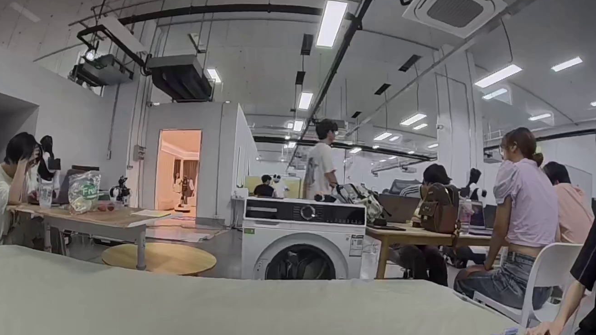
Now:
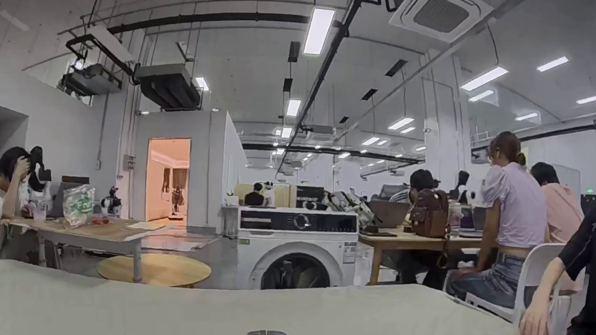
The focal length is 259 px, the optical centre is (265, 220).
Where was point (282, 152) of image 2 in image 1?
[293, 145]
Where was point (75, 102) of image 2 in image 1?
[86, 92]
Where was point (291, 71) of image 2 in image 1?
[303, 64]
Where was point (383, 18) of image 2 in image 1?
[396, 12]
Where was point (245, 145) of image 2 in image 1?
[256, 138]
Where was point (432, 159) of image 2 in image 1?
[444, 156]
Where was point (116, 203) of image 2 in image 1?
[125, 192]
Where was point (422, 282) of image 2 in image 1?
[429, 278]
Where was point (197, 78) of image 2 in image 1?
[209, 70]
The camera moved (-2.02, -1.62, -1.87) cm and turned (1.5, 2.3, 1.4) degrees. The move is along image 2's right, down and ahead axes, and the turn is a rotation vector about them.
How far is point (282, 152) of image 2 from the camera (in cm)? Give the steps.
Same point in image 1: (293, 145)
Lens distortion: small
With the camera's turn undone = (293, 145) rotated by (-1.5, -2.3, -1.4) degrees = (281, 152)
Shift in x = 281 − 282 = -1 px, too small to triangulate
Depth by eye ≈ 794.2 cm
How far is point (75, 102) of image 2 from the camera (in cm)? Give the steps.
Same point in image 1: (86, 92)
Lens distortion: too large to triangulate
Depth by eye ≈ 438.5 cm
